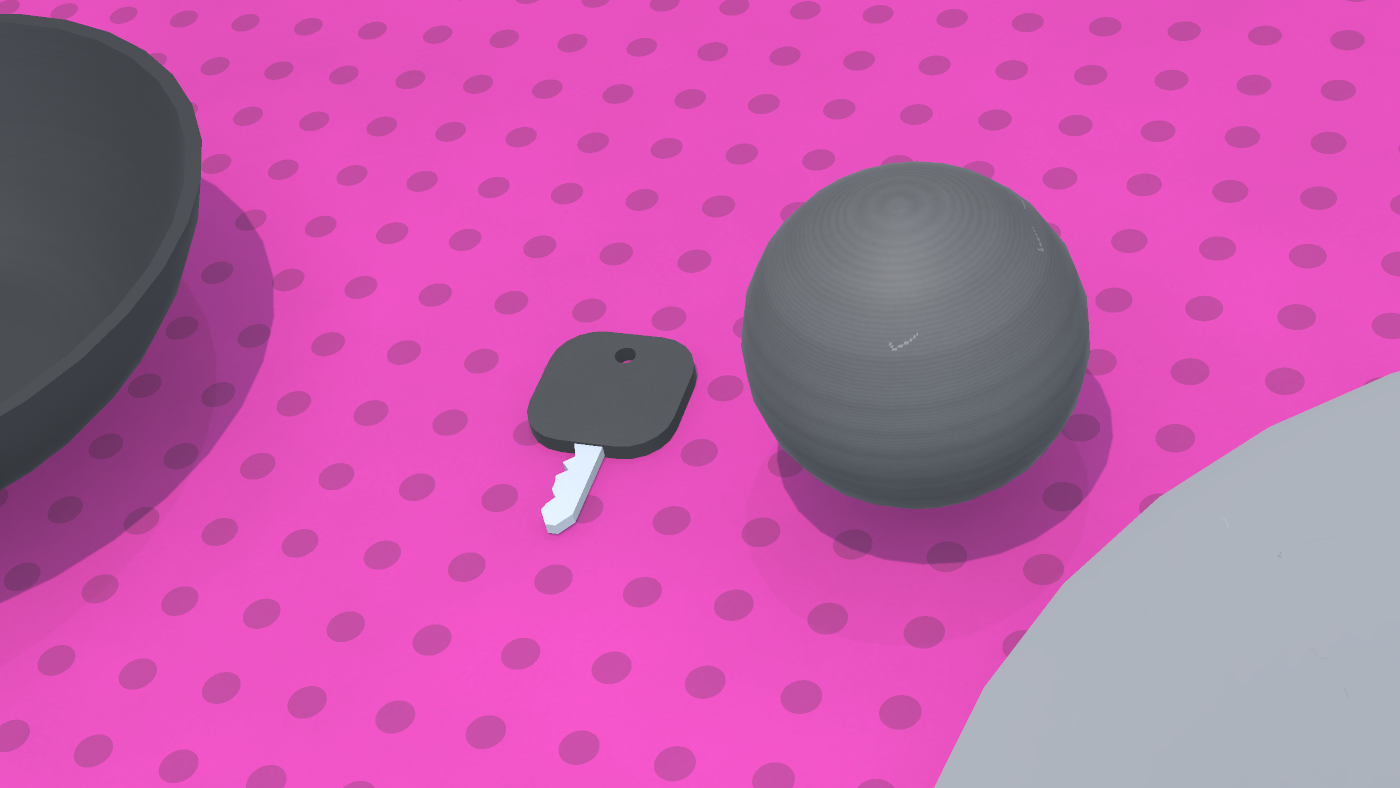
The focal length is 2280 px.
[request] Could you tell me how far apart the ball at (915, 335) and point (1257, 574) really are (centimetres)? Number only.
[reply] 6.3
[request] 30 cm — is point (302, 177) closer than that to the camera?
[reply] no
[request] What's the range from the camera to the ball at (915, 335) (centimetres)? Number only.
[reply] 34.5
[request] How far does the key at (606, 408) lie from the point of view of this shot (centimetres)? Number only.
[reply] 40.9
